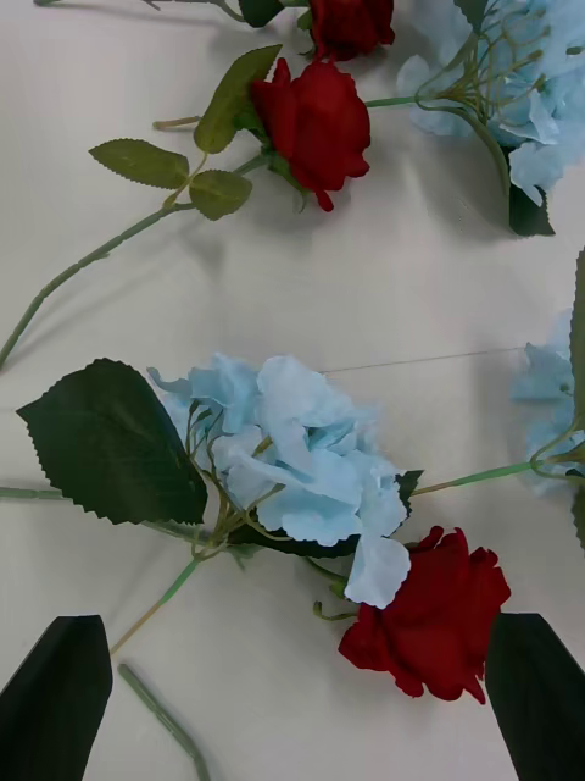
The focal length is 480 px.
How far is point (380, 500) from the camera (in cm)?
21.5
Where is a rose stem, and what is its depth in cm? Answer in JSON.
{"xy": [139, 687], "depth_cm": 27.1}
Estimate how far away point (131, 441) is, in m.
0.217
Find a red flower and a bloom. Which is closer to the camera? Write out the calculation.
Red flower: at (441, 625), depth ≈ 21.9 cm
Bloom: at (334, 28), depth ≈ 35.1 cm
Depths: 21.9 < 35.1
Answer: red flower
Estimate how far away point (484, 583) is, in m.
0.226
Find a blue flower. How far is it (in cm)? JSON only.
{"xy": [287, 443], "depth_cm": 20.5}
